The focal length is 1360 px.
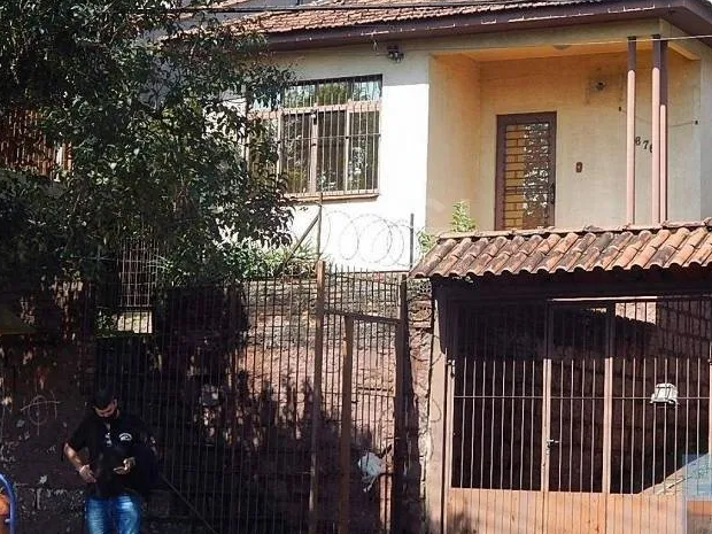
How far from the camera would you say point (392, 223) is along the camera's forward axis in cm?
1838

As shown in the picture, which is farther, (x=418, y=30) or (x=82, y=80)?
(x=418, y=30)

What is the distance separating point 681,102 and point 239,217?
29.9 feet

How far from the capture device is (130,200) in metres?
11.5

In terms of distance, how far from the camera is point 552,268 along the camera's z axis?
12.3 meters

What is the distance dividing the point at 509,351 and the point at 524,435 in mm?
818

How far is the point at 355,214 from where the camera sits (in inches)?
752

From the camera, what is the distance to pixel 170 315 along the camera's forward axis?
46.4 ft

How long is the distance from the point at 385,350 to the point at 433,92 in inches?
250

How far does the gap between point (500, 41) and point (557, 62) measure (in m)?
1.57

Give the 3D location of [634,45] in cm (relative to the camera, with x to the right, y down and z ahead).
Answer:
(362, -288, 1751)

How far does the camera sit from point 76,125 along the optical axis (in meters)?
11.2

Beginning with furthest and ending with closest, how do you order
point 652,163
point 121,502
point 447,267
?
point 652,163 → point 447,267 → point 121,502

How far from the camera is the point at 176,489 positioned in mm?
13648

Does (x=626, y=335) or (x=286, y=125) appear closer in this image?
(x=626, y=335)

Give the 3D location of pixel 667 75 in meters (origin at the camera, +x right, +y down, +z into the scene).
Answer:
(4.31, -2.65, 18.61)

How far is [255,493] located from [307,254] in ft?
16.3

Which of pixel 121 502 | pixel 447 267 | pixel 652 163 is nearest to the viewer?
pixel 121 502

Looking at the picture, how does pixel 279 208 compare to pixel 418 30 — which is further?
pixel 418 30

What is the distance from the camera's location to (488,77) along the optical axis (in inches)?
789

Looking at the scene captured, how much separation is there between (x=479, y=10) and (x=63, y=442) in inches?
308

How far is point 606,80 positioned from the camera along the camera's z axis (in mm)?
19235

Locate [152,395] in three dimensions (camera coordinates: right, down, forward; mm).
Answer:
(-2102, 1327, 14194)
